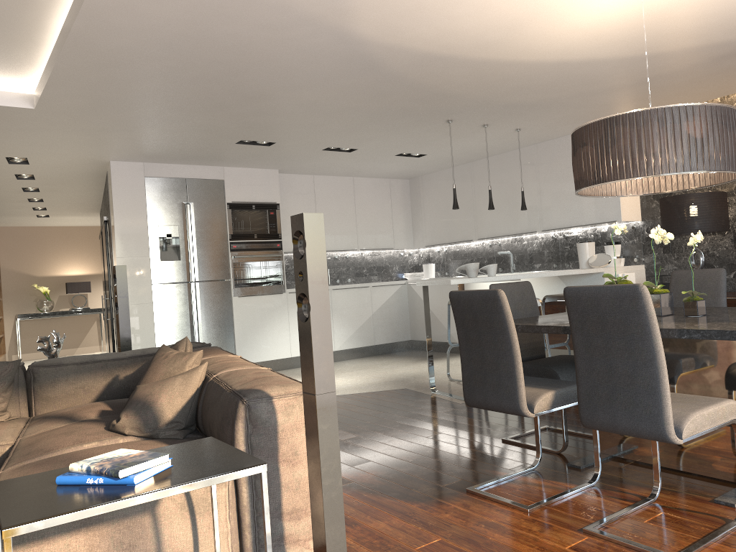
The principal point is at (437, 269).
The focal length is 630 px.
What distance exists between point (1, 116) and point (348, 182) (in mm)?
4472

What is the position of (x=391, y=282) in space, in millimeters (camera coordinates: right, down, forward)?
(-647, 184, 8850)

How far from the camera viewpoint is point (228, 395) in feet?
7.96

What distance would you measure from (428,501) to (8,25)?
11.9ft

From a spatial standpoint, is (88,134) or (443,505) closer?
(443,505)

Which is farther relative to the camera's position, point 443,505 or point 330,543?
point 443,505

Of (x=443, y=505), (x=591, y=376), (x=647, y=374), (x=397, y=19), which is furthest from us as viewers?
(x=397, y=19)

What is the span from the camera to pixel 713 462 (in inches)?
115

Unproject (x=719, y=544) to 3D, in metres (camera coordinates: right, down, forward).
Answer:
(1.02, 0.99, 2.28)

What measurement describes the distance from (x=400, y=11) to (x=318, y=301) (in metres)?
2.11

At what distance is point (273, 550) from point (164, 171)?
5.77m

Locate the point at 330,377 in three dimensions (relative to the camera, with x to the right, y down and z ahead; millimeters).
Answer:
(-346, 348, 2038)

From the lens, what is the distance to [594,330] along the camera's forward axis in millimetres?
2356

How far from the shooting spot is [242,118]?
17.8 feet

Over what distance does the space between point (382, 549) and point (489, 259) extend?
6.38 m

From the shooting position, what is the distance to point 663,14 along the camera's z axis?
3.78 m

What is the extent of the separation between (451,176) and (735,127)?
5.93 meters

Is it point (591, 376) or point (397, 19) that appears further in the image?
point (397, 19)

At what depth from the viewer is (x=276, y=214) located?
25.8 feet

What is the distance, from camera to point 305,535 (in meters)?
2.32

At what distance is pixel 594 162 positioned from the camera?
2987 mm

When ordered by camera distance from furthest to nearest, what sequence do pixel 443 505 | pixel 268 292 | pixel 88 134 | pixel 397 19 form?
pixel 268 292 → pixel 88 134 → pixel 397 19 → pixel 443 505

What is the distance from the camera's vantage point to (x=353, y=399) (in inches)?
219
